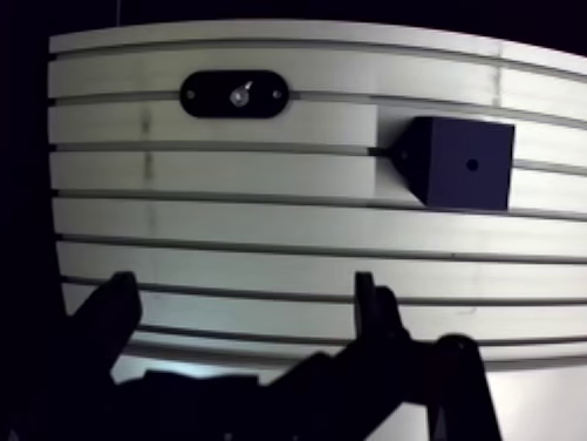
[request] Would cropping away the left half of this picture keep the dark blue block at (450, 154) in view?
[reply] Yes
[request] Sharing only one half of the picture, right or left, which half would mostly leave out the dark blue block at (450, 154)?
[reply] Left
